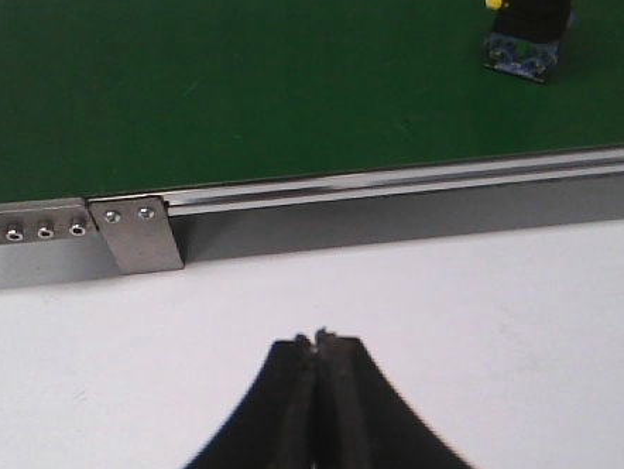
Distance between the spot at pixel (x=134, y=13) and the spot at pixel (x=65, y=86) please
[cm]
6.1
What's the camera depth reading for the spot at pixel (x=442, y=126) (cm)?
34.1
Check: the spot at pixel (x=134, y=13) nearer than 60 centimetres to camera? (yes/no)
Yes
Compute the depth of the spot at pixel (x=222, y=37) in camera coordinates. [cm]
37.4
